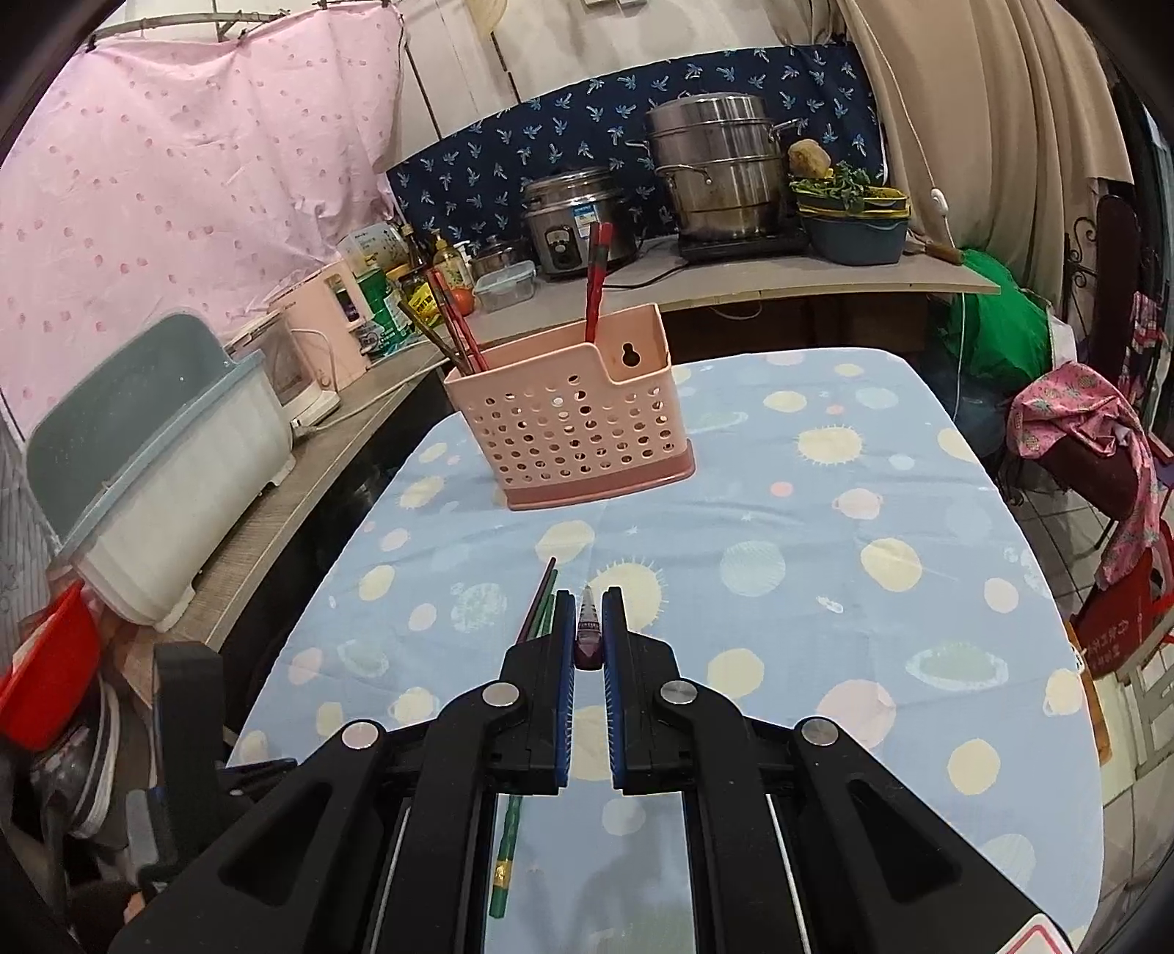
What's the z-distance of the pink perforated utensil basket located at (573, 434) from the camera in inches? Format: JSON
Answer:
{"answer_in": 15.0}
Width across the pink perforated utensil basket located at (573, 434), please. Give it in inches. Format: JSON
Answer:
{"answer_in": 7.1}
which is deeper the rice cooker located at (573, 219) or the steel pot located at (720, 175)
Format: JSON
Answer:
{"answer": "rice cooker"}
